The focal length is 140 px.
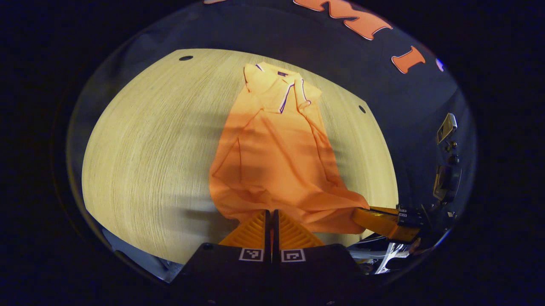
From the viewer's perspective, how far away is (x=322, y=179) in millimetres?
257

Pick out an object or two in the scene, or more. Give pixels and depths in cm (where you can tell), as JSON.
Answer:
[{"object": "pale wooden table", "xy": [148, 148]}, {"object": "orange polo shirt", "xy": [277, 166], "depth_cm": 23.4}]

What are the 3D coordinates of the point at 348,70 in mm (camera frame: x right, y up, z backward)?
(376, 483, -472)

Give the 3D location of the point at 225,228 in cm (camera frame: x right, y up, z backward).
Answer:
(-6.9, -12.1, -16.7)

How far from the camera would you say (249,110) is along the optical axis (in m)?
0.265

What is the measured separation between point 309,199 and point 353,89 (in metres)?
0.755

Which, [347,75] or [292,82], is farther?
[347,75]

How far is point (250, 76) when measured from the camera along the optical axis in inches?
13.55

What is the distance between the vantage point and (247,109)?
0.264 m

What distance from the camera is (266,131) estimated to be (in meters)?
0.261

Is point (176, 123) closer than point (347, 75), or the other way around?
point (176, 123)

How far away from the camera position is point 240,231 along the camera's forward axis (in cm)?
9.6

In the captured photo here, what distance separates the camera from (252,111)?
267 mm

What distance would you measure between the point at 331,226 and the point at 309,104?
34.3cm

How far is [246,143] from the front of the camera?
23.5 centimetres

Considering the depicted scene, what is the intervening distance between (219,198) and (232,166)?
0.062m

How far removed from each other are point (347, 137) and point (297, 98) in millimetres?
202

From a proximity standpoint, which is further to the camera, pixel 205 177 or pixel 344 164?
pixel 344 164
